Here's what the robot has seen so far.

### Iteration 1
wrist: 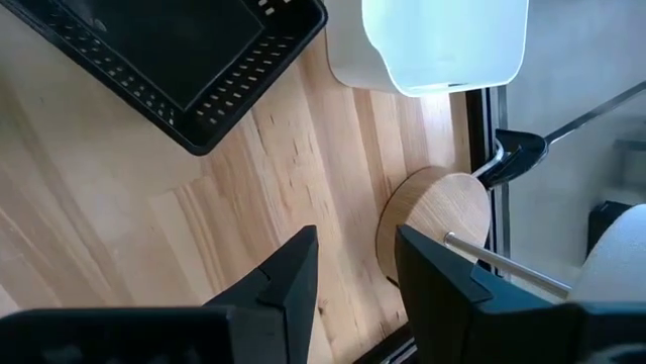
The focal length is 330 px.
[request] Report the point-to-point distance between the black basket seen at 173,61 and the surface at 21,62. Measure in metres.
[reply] around 0.076 m

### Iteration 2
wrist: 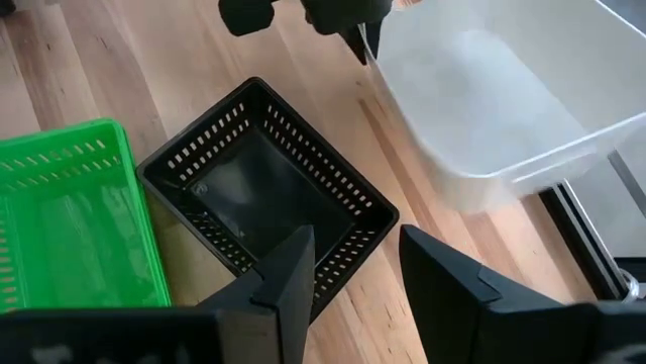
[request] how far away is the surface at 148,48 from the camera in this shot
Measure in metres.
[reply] around 0.303 m
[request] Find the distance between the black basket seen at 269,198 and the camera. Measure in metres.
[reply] around 0.290 m
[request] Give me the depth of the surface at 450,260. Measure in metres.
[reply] around 0.078 m
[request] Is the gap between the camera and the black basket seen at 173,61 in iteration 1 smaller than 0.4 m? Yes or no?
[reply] yes
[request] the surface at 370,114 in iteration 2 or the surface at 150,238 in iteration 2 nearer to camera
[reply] the surface at 150,238 in iteration 2
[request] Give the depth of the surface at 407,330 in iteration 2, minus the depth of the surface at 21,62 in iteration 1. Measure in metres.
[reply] 0.112 m
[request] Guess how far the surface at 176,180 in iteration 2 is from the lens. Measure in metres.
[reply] around 0.263 m
